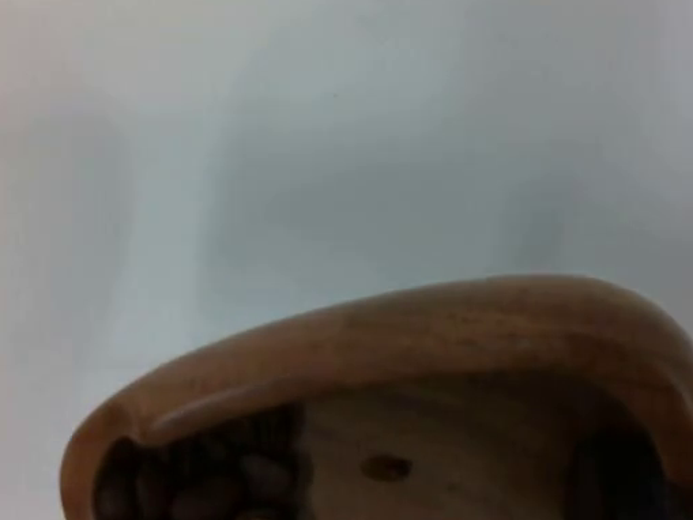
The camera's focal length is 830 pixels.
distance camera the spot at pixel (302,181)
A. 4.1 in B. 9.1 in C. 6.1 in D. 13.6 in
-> B
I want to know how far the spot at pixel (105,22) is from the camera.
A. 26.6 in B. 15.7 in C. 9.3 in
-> C
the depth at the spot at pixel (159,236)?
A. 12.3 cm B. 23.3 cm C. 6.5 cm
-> B
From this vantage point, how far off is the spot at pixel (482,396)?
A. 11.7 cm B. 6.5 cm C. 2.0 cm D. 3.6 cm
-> A
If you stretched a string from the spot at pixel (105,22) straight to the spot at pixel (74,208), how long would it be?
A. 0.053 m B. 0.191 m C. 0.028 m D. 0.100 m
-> A
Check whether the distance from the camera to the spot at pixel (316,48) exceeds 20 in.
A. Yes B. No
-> B
